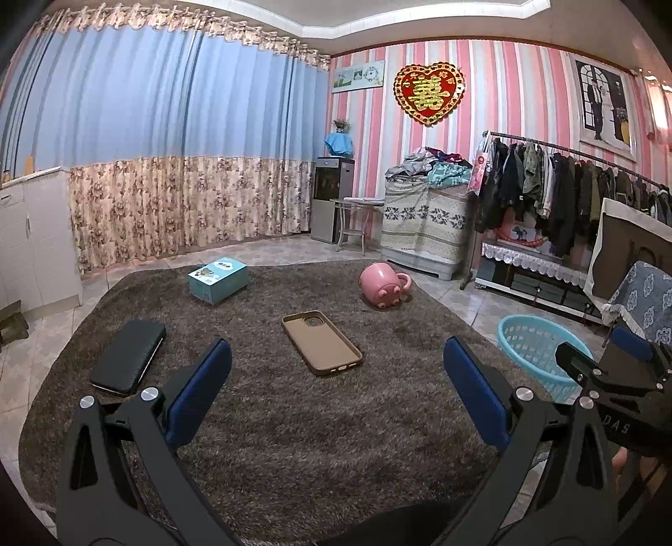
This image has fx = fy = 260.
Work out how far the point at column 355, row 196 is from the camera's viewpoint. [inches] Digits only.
121.2
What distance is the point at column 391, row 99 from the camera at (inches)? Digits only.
97.8
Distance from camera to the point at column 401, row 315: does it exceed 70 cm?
no
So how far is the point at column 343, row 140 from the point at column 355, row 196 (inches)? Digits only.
27.8
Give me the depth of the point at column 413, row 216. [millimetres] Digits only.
2186
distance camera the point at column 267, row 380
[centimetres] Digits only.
29.1
